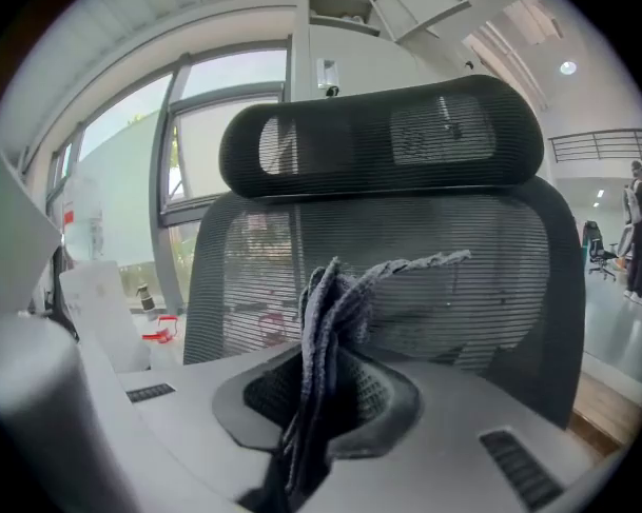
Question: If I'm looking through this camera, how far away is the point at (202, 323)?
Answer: 17.8 centimetres

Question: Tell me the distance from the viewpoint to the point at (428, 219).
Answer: 14.0 centimetres

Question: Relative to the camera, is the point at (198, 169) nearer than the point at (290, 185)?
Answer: No

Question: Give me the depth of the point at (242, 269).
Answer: 20.4 centimetres

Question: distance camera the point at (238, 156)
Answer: 16.3 centimetres

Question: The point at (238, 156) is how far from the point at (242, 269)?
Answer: 14.4 centimetres

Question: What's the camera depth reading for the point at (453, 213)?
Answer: 13.1 centimetres

